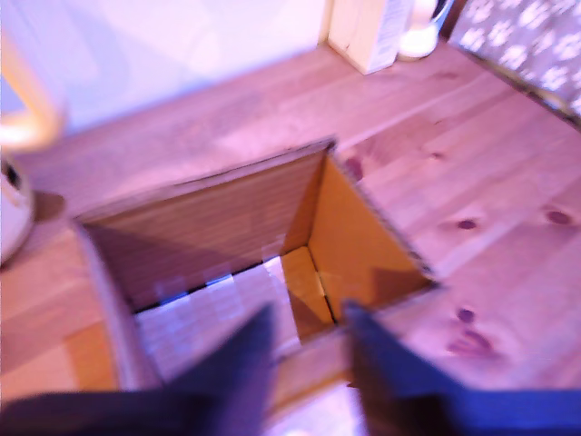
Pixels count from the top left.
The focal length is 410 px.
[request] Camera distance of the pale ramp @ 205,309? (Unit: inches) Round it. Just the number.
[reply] 14
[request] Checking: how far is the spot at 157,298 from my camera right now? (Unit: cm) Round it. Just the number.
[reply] 35
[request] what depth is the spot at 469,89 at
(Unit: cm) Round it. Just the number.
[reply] 59
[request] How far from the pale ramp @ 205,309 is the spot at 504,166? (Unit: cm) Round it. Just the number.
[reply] 39
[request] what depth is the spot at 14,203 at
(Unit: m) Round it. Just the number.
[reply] 0.38
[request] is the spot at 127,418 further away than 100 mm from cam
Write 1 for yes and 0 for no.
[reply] 0
